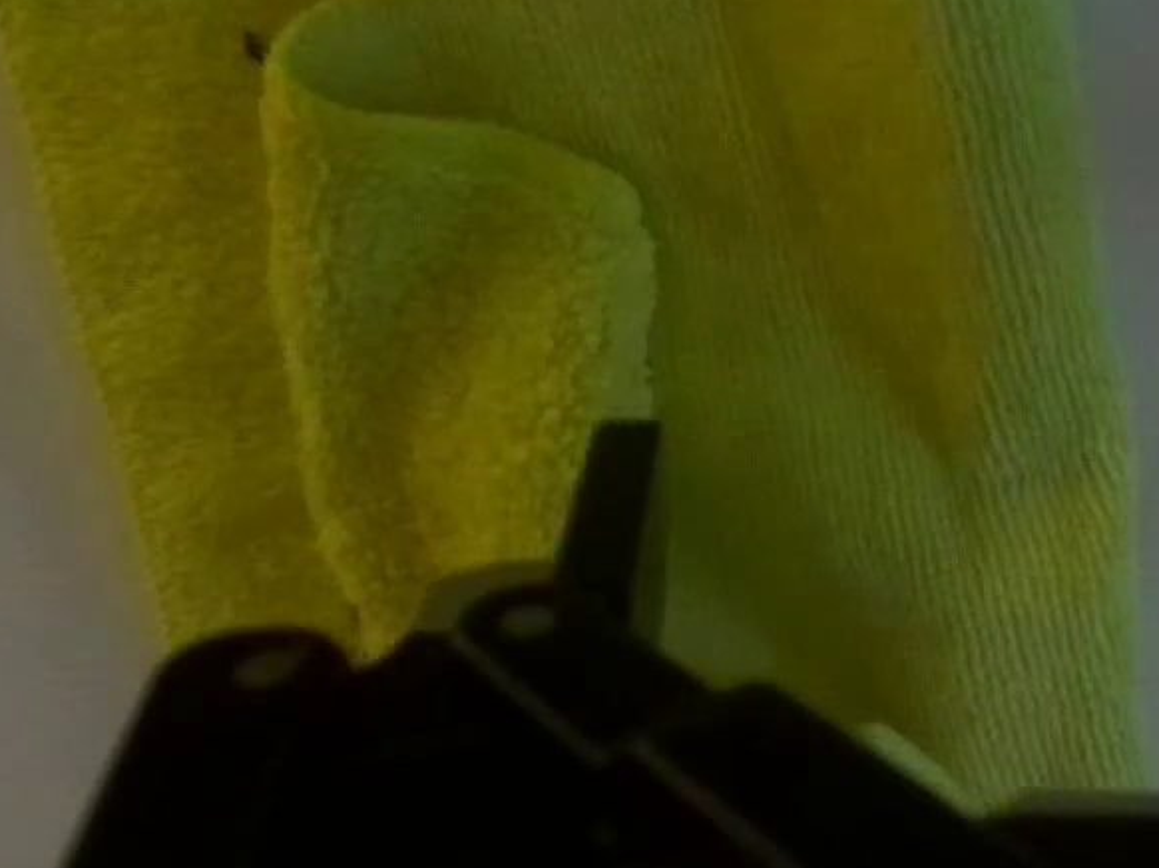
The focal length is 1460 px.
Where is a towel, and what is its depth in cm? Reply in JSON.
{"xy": [550, 88], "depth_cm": 20.3}
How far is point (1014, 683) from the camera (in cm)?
21.0
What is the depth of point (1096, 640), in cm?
21.0
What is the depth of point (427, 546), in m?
0.215
